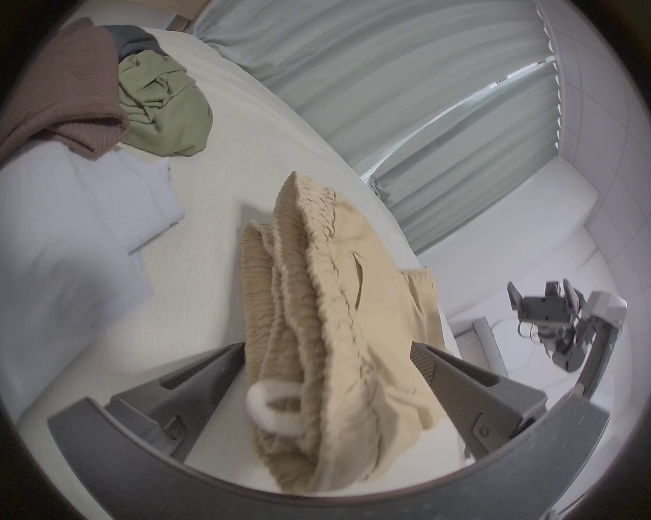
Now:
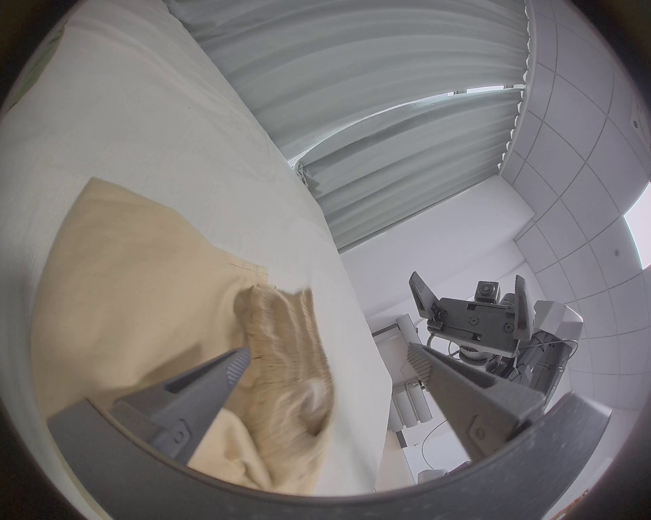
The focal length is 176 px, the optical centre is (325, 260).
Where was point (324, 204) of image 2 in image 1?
[397, 212]
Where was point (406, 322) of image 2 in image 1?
[482, 324]
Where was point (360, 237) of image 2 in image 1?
[434, 239]
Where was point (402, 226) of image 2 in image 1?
[474, 223]
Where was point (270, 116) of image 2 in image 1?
[341, 140]
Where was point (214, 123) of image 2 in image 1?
[328, 167]
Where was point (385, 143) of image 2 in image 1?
[447, 145]
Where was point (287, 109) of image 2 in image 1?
[355, 132]
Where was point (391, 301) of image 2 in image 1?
[470, 302]
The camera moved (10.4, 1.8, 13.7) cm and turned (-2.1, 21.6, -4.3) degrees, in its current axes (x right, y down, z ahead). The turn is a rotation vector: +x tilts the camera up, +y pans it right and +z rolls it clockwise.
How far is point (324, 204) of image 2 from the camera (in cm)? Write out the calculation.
In image 1: (397, 212)
Lens distortion: small
Without the rotation = (397, 212) rotated by (2.1, -21.6, 4.3) degrees = (331, 212)
Parallax in y = 212 - 204 = 8 px, too small to triangulate
Depth by eye ≈ 155.4 cm
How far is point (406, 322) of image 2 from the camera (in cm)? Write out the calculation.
In image 1: (482, 324)
Lens distortion: too large to triangulate
Depth by eye ≈ 211.9 cm
